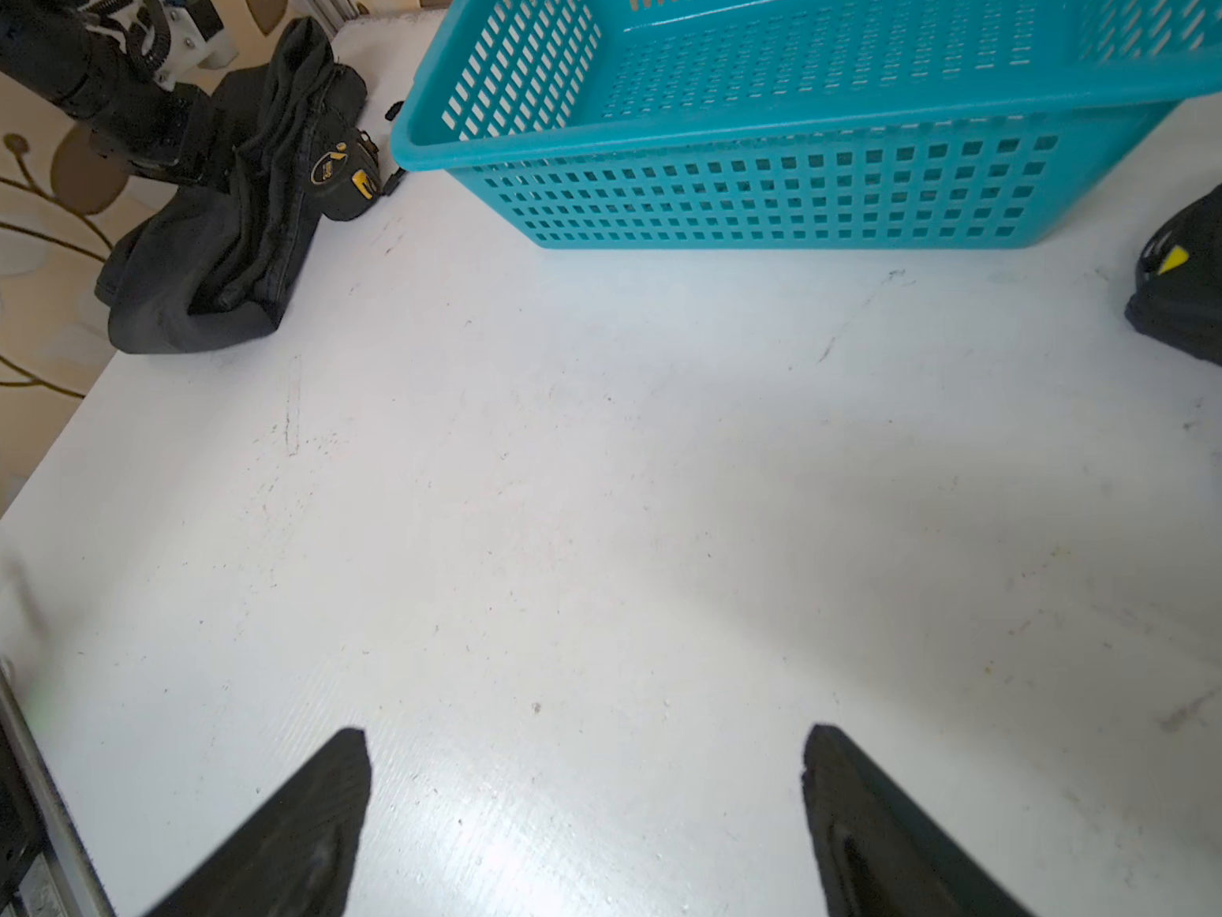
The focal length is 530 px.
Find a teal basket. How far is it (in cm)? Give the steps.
Location: (679, 139)
Opposite edges: (398, 122), (1158, 122)
Apparent size = 1158 - 398 = 760 px
Physical size ≈ 30.6 cm
Distance from the camera = focal length × physical size / apparent size = 530 × 30.6 / 760 = 21.3 cm
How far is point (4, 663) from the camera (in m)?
0.408
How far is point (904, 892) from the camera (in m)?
0.066
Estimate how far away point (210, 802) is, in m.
0.295
